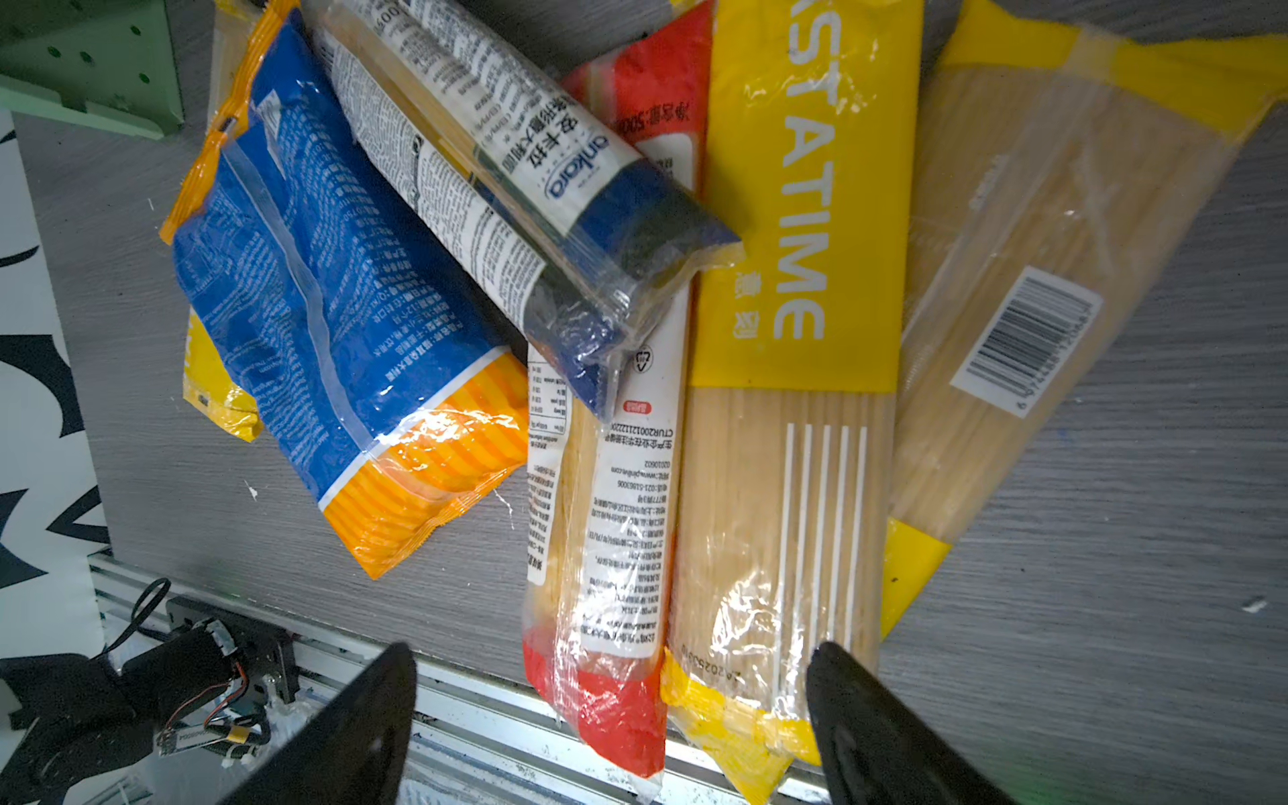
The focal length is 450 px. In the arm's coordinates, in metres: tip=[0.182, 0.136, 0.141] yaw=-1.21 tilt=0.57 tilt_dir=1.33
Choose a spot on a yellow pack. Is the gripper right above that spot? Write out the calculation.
Yellow pack: at (789, 412)
Where the gripper would land: (715, 518)
Gap right in the picture ≈ 0.023 m
Gap up in the picture ≈ 0.039 m
Picture right, in the arm's axes = (cos(yaw), sin(yaw)) = (cos(-1.21), sin(-1.21)) = (0.353, -0.936)
Picture up, in the arm's axes = (-sin(yaw), cos(yaw)) = (0.936, 0.353)
Move = gap right × picture right + gap up × picture up = 0.023 × (0.353, -0.936) + 0.039 × (0.936, 0.353) = (0.045, -0.008) m
Goal = tip + move = (0.182, 0.136) + (0.045, -0.008) = (0.227, 0.128) m
Distance to move = √(0.045² + (-0.008)²) = 0.046 m
Lined up (within 0.02 m)? 0.046 ≥ 0.02, so no
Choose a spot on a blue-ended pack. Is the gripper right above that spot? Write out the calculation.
Blue-ended pack: at (324, 286)
Where the gripper would land: (715, 518)
Gap right in the picture ≈ -0.213 m
Gap up in the picture ≈ 0.086 m
Picture right, in the arm's axes = (cos(yaw), sin(yaw)) = (cos(-1.21), sin(-1.21)) = (0.353, -0.936)
Picture up, in the arm's axes = (-sin(yaw), cos(yaw)) = (0.936, 0.353)
Move = gap right × picture right + gap up × picture up = -0.213 × (0.353, -0.936) + 0.086 × (0.936, 0.353) = (0.005, 0.230) m
Goal = tip + move = (0.182, 0.136) + (0.005, 0.230) = (0.187, 0.366) m
Distance to move = √(0.005² + 0.230²) = 0.230 m
Lined up (within 0.02 m)? 0.230 ≥ 0.02, so no
